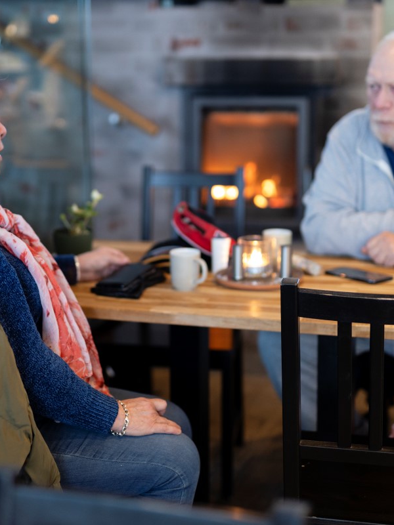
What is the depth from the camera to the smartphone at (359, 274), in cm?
204.9
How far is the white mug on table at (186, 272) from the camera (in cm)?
200.8
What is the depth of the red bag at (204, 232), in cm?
225.4
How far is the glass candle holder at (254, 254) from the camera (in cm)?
203.7
